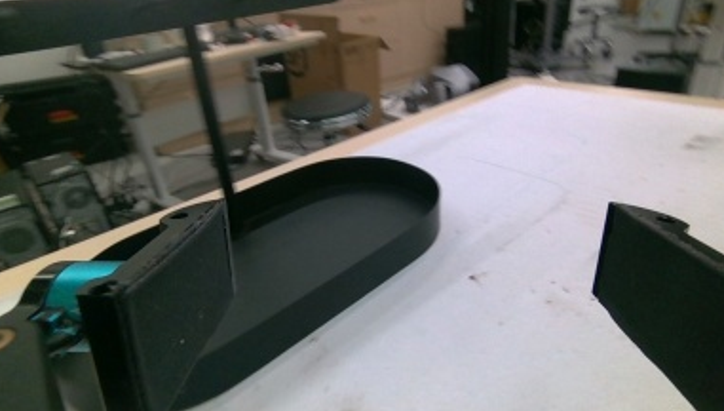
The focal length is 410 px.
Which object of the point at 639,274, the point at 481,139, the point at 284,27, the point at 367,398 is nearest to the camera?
the point at 639,274

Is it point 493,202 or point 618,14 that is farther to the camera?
point 618,14

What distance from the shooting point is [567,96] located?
62.3cm

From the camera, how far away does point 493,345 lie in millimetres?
231

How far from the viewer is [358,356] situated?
0.23 m

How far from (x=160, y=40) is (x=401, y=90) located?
1.87m

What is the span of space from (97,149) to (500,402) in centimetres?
276.4

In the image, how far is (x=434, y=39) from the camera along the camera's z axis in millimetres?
3238

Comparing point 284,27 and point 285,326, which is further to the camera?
point 284,27

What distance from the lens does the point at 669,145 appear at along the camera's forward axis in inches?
17.18

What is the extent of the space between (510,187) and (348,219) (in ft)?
0.52

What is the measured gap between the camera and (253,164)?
222.8cm

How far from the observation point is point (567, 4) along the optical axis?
3.73 m

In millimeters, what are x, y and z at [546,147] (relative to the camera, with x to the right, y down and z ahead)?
(211, -66, 464)

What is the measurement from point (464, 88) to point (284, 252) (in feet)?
7.71

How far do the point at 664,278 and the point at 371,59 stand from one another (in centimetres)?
249.7

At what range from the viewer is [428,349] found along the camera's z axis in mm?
234

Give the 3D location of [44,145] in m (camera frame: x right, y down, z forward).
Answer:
(-1.715, -0.324, 2.252)

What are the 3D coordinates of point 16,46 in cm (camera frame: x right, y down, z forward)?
(-17.8, -8.2, 21.4)

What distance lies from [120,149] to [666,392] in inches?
111.09

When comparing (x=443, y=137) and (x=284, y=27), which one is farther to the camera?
(x=284, y=27)

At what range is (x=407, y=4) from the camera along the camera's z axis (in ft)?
9.75

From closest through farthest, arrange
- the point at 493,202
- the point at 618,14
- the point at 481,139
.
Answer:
1. the point at 493,202
2. the point at 481,139
3. the point at 618,14
